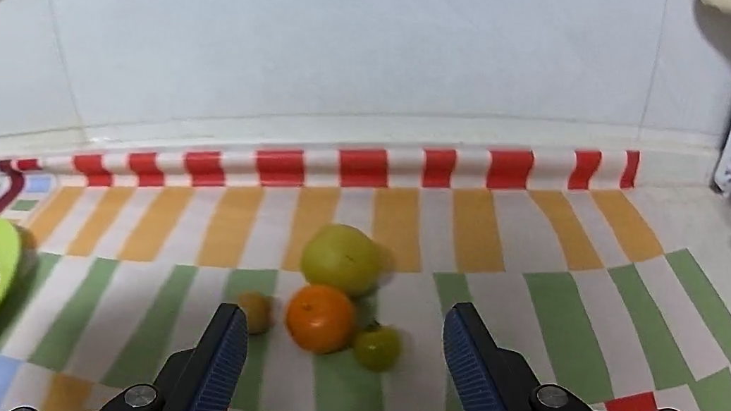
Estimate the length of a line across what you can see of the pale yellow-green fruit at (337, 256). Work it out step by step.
Physical size ≈ 5.1 cm
Opposite edges: (305, 245), (380, 271)
Apparent size = sqrt((380 - 305)^2 + (271 - 245)^2) = 79 px
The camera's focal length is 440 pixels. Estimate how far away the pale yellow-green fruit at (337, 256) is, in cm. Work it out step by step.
Distance from the camera = focal length * physical size / apparent size = 440 * 5.1 / 79 = 28.4 cm
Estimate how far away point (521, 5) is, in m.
0.316
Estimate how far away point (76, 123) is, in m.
0.401
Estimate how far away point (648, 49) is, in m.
0.321
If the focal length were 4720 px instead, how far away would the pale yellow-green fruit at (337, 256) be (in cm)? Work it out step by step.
Distance from the camera = focal length * physical size / apparent size = 4720 * 5.1 / 79 = 304.7 cm
